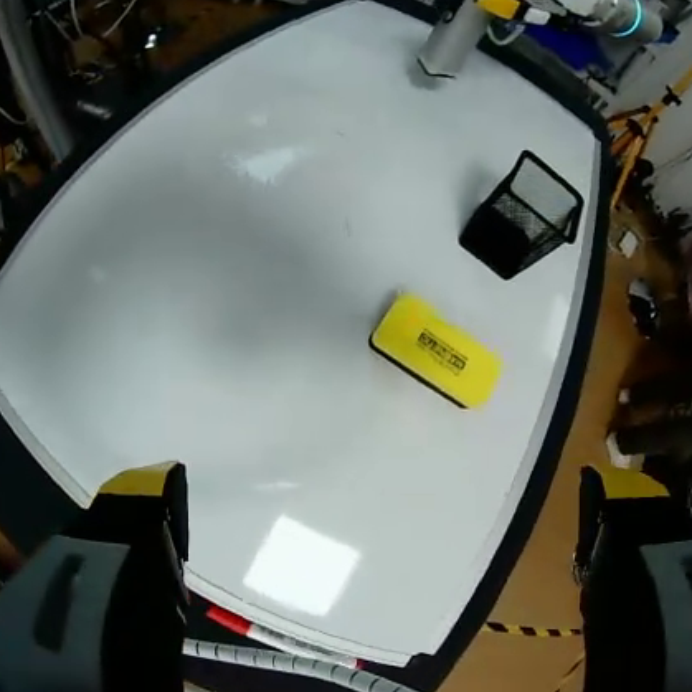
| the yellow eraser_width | 5.4 centimeters |
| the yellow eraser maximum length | 10.9 centimeters |
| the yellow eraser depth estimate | 27.7 centimeters |
